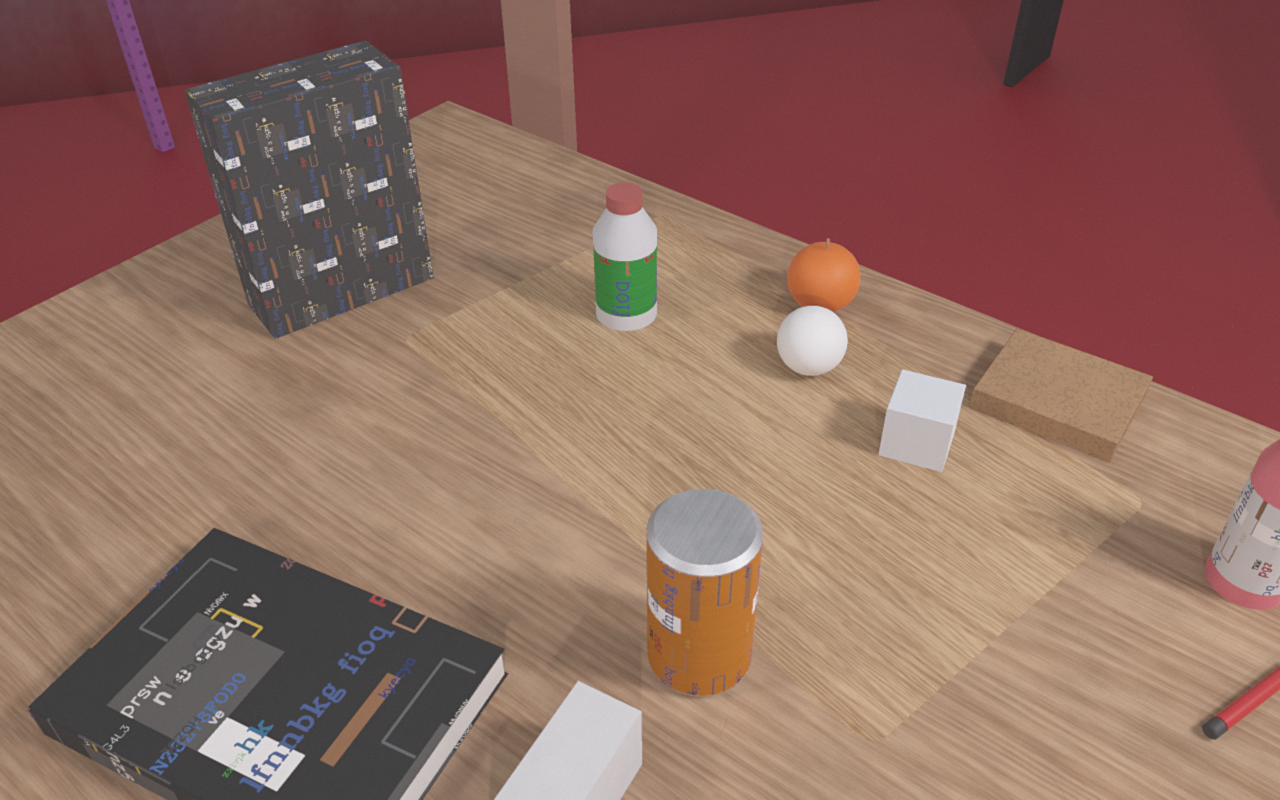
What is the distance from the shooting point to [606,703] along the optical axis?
2.034 ft

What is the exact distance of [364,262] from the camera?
3.186ft

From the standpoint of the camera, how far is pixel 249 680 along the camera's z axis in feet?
2.186

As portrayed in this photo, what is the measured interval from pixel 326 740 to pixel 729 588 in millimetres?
246

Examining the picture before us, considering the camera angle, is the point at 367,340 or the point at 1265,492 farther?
the point at 367,340

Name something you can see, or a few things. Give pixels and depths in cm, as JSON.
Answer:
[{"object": "box", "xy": [1061, 394], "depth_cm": 86.4}]

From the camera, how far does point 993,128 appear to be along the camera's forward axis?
319.7 cm

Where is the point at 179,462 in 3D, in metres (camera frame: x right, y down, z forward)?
(-0.350, 0.048, 0.846)

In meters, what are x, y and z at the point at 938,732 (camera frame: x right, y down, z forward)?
(0.179, 0.199, 0.666)

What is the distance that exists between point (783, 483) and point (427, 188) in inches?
21.21

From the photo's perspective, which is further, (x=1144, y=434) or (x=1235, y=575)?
(x=1144, y=434)

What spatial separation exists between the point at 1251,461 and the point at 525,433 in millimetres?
550

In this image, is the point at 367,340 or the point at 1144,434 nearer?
the point at 1144,434

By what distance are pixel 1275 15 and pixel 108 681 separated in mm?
4254

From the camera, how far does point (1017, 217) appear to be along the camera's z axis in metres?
2.838

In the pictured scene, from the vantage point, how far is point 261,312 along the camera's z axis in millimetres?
960

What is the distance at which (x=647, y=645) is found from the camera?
2.285 ft

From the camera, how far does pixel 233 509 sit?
0.809 meters
